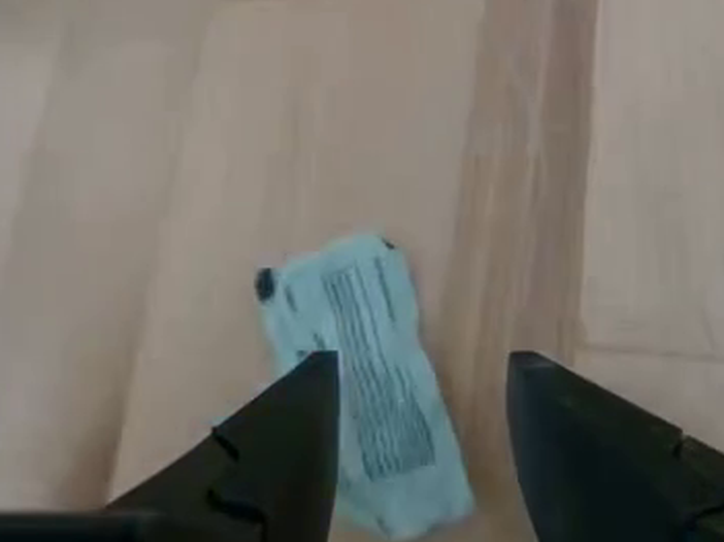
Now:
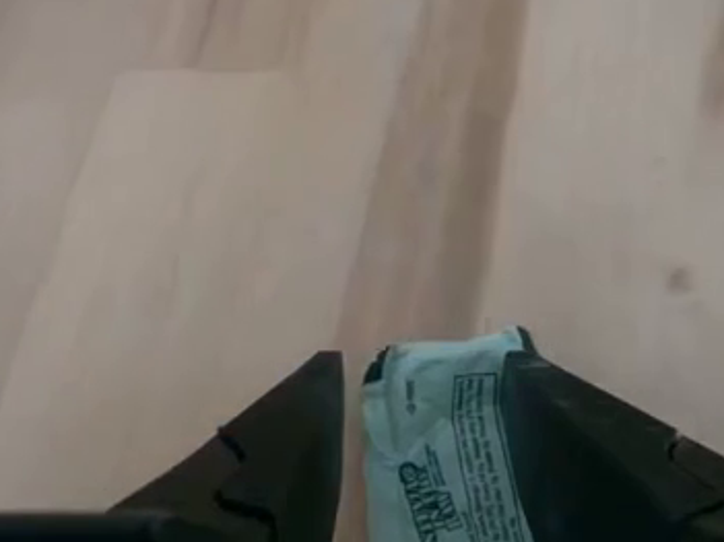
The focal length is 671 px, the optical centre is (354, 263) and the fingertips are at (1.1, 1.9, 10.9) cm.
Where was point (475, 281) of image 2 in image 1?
[580, 161]
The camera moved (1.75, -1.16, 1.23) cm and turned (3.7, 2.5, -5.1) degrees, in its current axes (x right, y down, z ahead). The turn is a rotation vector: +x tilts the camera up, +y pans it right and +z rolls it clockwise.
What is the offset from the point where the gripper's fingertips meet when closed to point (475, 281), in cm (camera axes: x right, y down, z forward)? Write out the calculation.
In image 1: (580, 161)
Lens distortion: small
Corrected for the turn = (580, 161) rotated by (-3.7, -2.5, 5.1) degrees = (553, 225)
Disparity in x = 553 - 475 = 78 px
Pixels from centre = 553 - 354 = 199 px
Depth = (focal length × move right - pixels from centre × move ahead) / disparity = (671 × 1.75 - 199 × 1.23) / 78 = (1174.25 - 244.77) / 78 = 929.48 / 78 = 11.9 cm
Right of the camera = (x - centre x) × depth / focal length = (475 - 354) × 11.9 / 671 = 2.1 cm
Down from the camera = (y - centre y) × depth / focal length = (281 - 263) × 11.9 / 671 = 0.3 cm
Offset = (right, down, depth) - fingertips = (2.1, 0.3, 11.9) - (1.1, 1.9, 10.9) = (1.0, -1.6, 1.0) cm
Is that point where the fingertips would close? maybe
